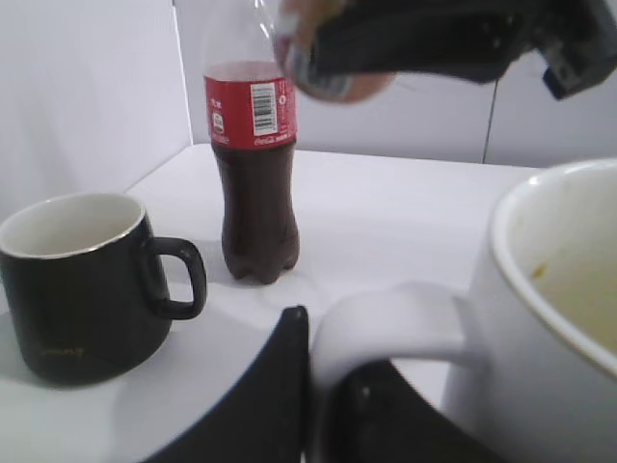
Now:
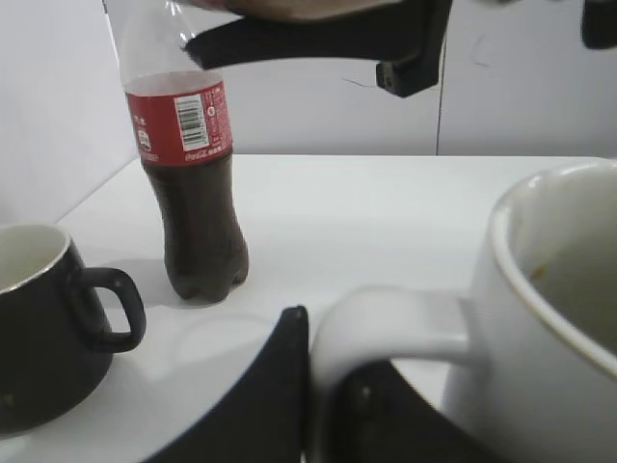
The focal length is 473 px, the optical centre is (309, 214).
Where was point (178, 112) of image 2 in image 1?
[253, 98]
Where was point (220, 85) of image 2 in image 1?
[291, 76]
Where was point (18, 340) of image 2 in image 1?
[95, 297]
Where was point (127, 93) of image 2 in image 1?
[207, 77]
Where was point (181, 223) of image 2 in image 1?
[242, 205]
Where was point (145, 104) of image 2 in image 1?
[222, 88]
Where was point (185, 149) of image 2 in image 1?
[255, 133]
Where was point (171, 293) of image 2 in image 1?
[225, 272]
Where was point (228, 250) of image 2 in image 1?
[282, 235]
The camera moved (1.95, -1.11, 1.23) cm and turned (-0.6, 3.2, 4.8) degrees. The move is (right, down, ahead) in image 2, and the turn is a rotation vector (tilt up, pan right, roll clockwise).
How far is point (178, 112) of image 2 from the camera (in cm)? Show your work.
Same point in image 1: (253, 98)
Lens distortion: small
With the camera's turn undone = (253, 98) rotated by (0.6, -3.2, -4.8) degrees = (216, 98)
Shift in x = 216 - 178 = 38 px
Pixels from centre = 216 - 309 = -93 px
Depth = (focal length * move right - pixels from centre * move ahead) / shift = (473 * 1.95 - (-93) * 1.23) / 38 = (922.35 - (-114.39)) / 38 = 1036.74 / 38 = 27.3 cm
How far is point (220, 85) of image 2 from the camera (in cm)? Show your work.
Same point in image 1: (291, 76)
Lens distortion: small
With the camera's turn undone = (291, 76) rotated by (0.6, -3.2, -4.8) degrees = (253, 73)
Shift in x = 253 - 220 = 33 px
Pixels from centre = 253 - 309 = -56 px
Depth = (focal length * move right - pixels from centre * move ahead) / shift = (473 * 1.95 - (-56) * 1.23) / 33 = (922.35 - (-68.88)) / 33 = 991.23 / 33 = 30.0 cm
